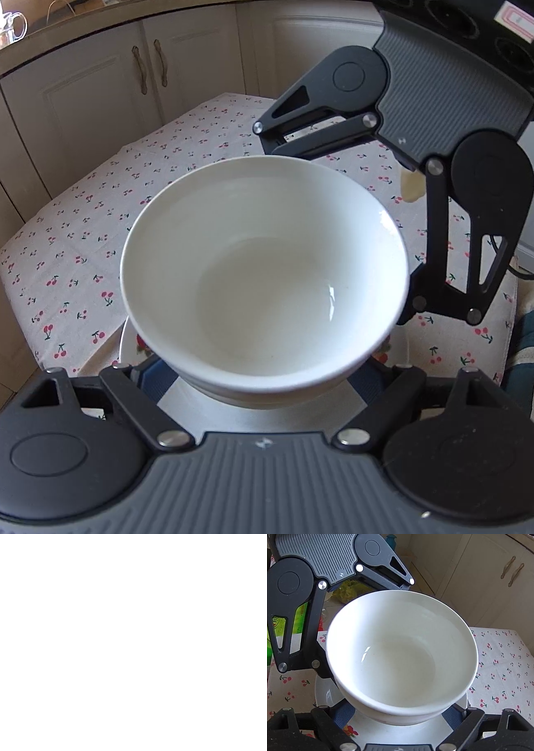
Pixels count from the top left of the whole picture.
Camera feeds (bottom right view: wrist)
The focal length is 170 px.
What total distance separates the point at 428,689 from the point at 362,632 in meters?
0.07

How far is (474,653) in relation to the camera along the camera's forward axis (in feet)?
0.34

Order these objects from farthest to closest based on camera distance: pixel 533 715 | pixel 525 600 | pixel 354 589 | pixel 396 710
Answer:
pixel 354 589 → pixel 525 600 → pixel 533 715 → pixel 396 710

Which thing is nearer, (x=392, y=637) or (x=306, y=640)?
(x=306, y=640)

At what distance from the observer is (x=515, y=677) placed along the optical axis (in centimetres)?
26.3

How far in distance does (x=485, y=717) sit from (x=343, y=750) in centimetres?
7.6

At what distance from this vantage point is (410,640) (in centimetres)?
13.9

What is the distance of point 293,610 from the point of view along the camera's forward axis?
4.09 inches

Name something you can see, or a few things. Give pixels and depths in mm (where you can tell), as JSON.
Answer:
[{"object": "plate", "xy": [325, 692]}, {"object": "bowls", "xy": [401, 658], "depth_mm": 132}]

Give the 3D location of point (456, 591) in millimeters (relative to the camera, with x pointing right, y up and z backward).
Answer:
(344, 320, -977)

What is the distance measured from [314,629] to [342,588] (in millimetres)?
1012

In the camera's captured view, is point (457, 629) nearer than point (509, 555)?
Yes

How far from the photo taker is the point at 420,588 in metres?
1.40

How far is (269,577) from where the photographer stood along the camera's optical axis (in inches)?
3.49

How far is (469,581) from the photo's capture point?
0.86m

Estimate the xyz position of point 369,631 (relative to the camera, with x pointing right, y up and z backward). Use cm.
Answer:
(-2.4, 0.9, -13.2)

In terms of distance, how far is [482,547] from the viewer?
2.317 ft

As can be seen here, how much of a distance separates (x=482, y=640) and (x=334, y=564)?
0.29 meters
